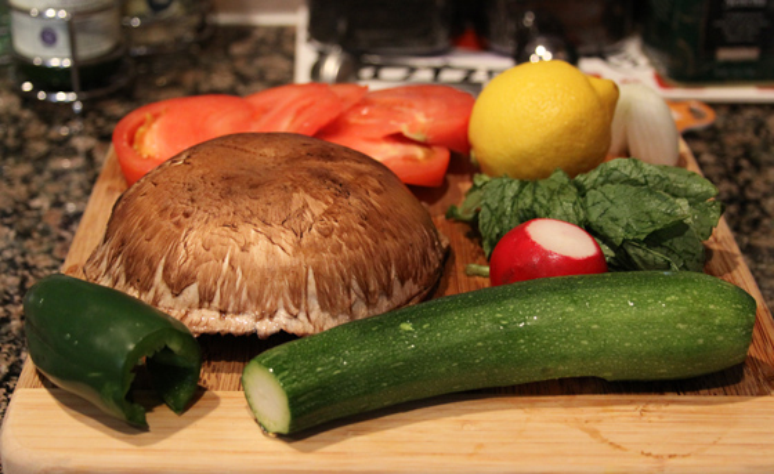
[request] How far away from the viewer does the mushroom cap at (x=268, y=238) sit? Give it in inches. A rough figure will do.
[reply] Roughly 19 inches from the viewpoint.
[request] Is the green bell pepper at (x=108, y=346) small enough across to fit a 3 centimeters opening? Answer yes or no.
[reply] no
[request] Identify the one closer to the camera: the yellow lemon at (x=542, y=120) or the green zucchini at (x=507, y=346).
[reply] That's the green zucchini.
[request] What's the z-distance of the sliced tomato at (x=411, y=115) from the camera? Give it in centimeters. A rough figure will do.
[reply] Roughly 60 centimeters.
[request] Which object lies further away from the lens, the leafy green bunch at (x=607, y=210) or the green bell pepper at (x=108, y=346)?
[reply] The leafy green bunch is farther.
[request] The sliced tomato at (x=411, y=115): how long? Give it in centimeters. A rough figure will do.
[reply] Roughly 8 centimeters at its longest.
